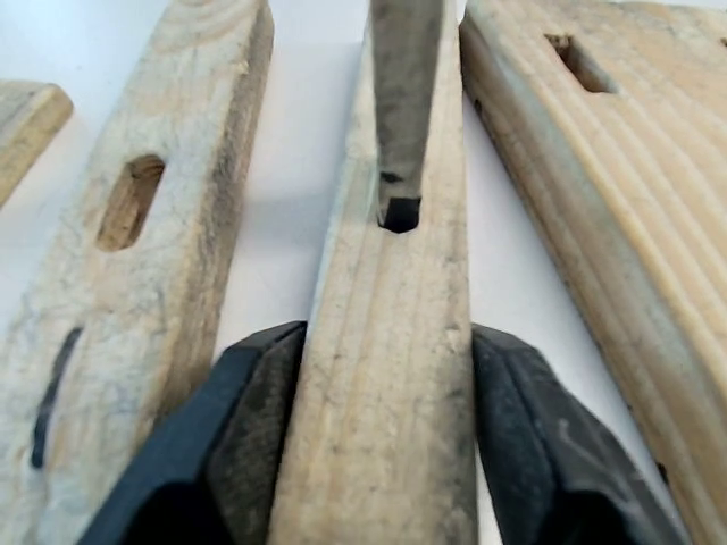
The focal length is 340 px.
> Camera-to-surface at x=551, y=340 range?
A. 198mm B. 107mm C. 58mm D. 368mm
B
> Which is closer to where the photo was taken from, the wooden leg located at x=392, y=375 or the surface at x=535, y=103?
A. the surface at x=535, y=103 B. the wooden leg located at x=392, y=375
B
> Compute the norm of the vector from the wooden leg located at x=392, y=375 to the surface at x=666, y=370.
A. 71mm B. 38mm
A
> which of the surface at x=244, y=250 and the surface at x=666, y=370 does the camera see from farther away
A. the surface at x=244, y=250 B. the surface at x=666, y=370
A
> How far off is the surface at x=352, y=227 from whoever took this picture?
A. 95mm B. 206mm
A
